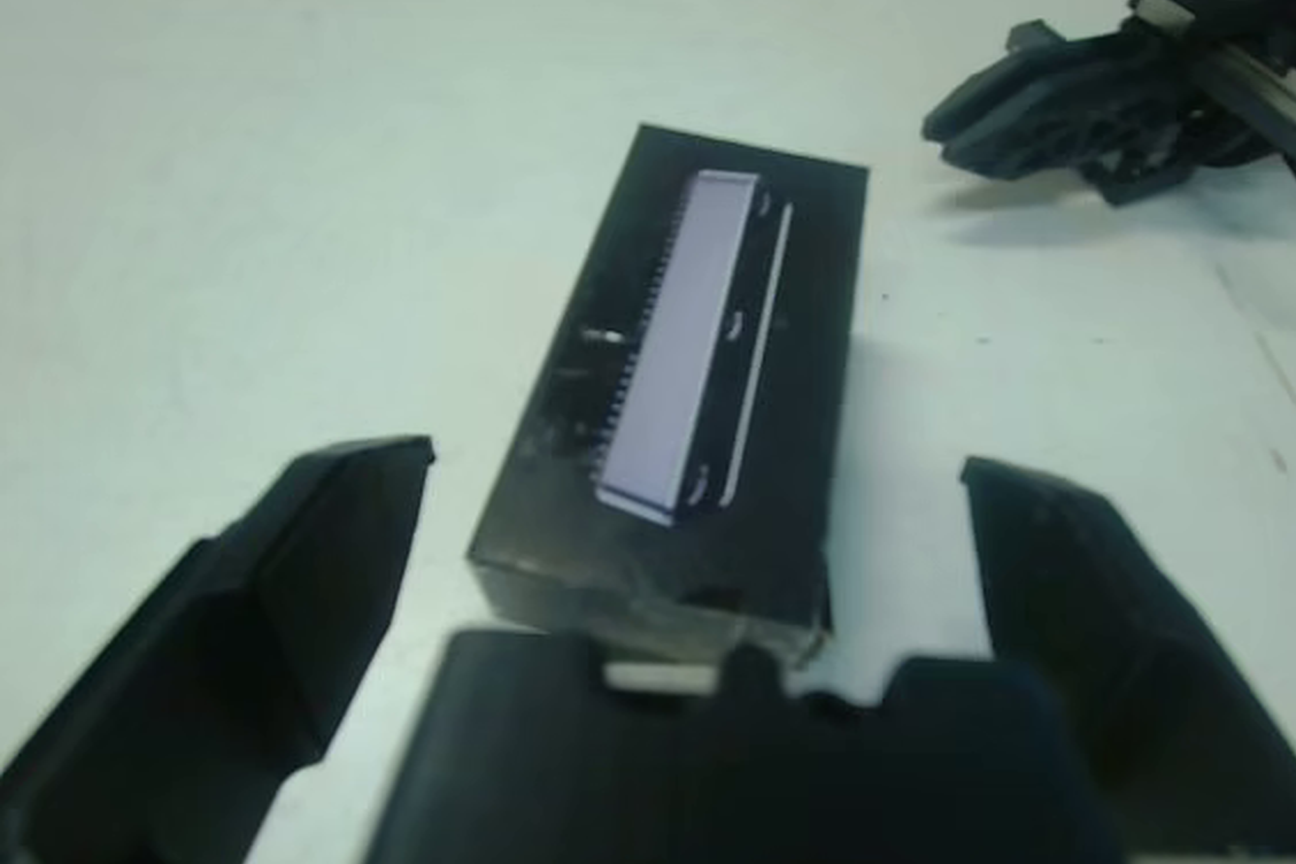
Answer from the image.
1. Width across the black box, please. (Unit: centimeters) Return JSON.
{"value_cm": 5.6}
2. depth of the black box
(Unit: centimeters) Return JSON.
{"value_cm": 11.5}
